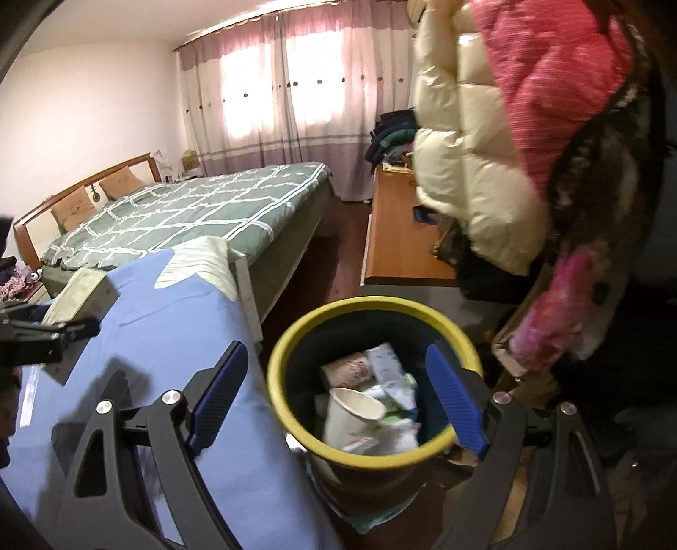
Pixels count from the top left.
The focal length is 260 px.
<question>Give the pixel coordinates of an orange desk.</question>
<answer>(402, 237)</answer>
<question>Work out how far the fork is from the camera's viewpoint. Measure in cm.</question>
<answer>This photo doesn't show any fork.</answer>
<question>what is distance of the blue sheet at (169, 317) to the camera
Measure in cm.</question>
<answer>~27.1 centimeters</answer>
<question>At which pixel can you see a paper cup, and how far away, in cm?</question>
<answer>(350, 414), 26.9 centimeters</answer>
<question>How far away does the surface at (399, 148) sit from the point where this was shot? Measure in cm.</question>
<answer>~190.0 centimeters</answer>
